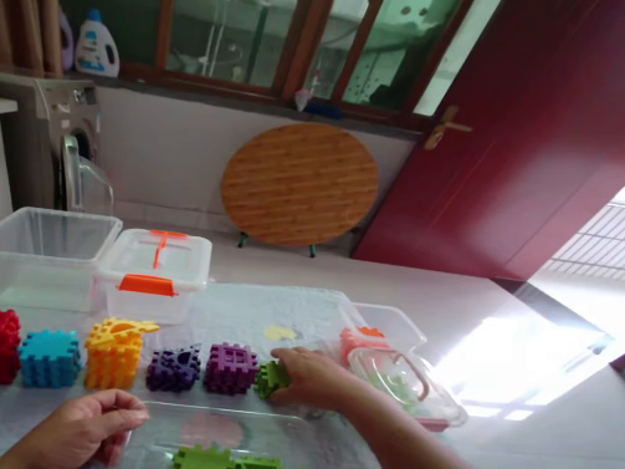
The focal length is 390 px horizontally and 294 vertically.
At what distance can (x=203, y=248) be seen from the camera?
1.950 feet

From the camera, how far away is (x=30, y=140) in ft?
3.847

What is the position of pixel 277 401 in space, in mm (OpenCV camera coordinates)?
(-37, 258, 419)

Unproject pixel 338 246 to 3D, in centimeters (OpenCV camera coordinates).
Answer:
(13.9, 10.7, 242.5)

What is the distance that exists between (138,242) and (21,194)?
3.233 feet

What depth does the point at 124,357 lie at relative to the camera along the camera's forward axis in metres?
0.349

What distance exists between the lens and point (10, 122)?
3.673 ft

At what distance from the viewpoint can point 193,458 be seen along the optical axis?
297 millimetres

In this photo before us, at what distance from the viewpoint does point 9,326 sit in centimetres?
31.6

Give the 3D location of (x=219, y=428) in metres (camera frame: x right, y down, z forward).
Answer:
(-0.095, 0.275, 0.365)

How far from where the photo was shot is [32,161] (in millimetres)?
1202

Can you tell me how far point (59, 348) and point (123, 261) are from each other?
0.649ft

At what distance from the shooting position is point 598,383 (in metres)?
1.967

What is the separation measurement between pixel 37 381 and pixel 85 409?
0.120 m

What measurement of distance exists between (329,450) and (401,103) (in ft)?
7.789

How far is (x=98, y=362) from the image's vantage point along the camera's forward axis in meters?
0.347
